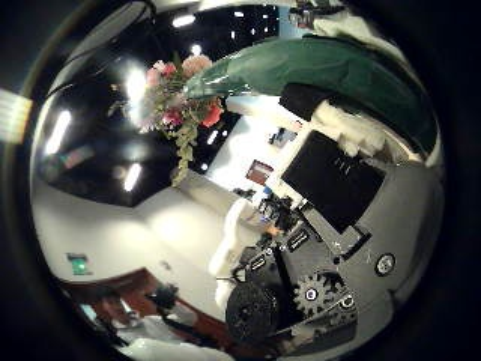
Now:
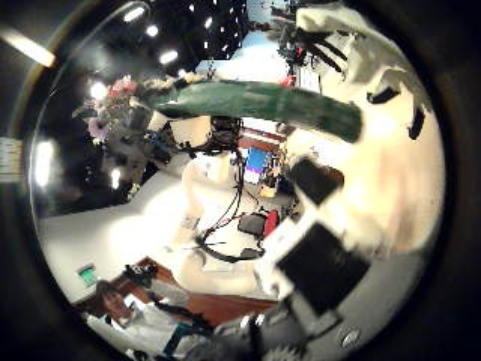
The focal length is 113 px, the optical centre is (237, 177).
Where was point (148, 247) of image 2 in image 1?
[147, 258]
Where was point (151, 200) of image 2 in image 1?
[159, 212]
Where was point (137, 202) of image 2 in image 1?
[143, 209]
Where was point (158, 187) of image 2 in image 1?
[169, 201]
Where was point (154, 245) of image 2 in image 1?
[154, 259]
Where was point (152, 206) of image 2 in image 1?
[159, 219]
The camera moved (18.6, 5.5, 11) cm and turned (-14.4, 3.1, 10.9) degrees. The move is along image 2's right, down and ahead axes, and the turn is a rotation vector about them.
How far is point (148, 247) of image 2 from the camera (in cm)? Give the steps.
Match in image 1: (147, 258)
Lens distortion: too large to triangulate
Depth by eye ≈ 130.6 cm
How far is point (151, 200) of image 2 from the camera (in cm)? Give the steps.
Match in image 1: (159, 212)
Lens distortion: too large to triangulate
Depth by eye ≈ 209.8 cm
